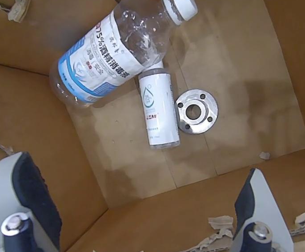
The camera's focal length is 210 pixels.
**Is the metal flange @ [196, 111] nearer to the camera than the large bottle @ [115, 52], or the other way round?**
large bottle

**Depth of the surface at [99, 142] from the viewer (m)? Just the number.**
0.322

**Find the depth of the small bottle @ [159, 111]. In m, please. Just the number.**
0.256

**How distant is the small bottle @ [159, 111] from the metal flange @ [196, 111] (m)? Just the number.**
0.055

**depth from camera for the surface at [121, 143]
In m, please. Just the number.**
0.314

